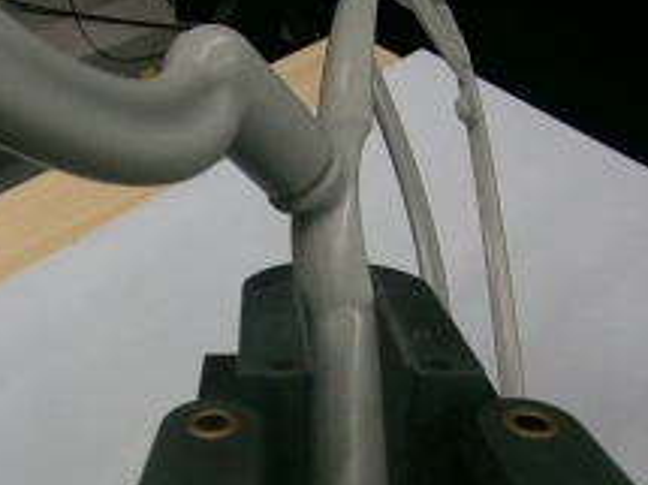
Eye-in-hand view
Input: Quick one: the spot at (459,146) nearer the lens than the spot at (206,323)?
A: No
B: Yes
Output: A: No
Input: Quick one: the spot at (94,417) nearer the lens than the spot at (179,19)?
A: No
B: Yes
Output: B: Yes
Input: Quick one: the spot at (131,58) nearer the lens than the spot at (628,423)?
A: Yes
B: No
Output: B: No
